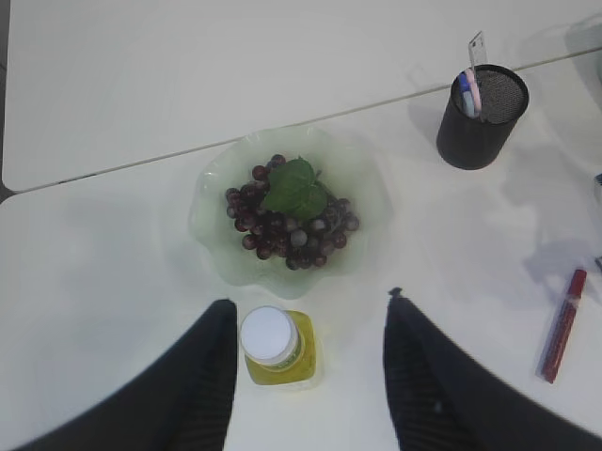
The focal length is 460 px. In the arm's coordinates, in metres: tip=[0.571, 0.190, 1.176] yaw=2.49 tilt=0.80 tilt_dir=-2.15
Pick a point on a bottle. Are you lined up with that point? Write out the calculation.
Bottle: pixel (277, 347)
Going straight down, the gripper lands at: (335, 401)
Offset right in the picture ≈ -0.036 m
Offset up in the picture ≈ 0.026 m
Picture right, in the arm's axes = (cos(yaw), sin(yaw)) = (cos(2.49), sin(2.49)) = (-0.795, 0.606)
Picture up, in the arm's axes = (-sin(yaw), cos(yaw)) = (-0.606, -0.795)
Move = offset right × picture right + offset up × picture up = -0.036 × (-0.795, 0.606) + 0.026 × (-0.606, -0.795) = (0.013, -0.042) m
Target = tip + move = (0.571, 0.190) + (0.013, -0.042) = (0.584, 0.148) m
Distance to move = √(0.013² + (-0.042)²) = 0.044 m
Lined up (within 0.02 m)? 0.044 ≥ 0.02, so no
